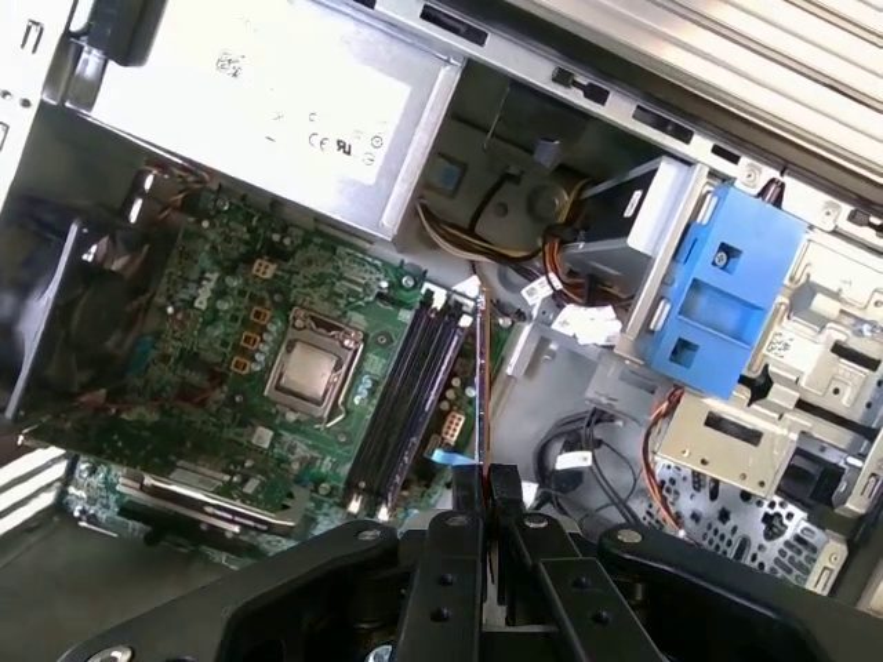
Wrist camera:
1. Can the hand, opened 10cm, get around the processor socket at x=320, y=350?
Yes
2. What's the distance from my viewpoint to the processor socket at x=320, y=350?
That's 36.9cm.
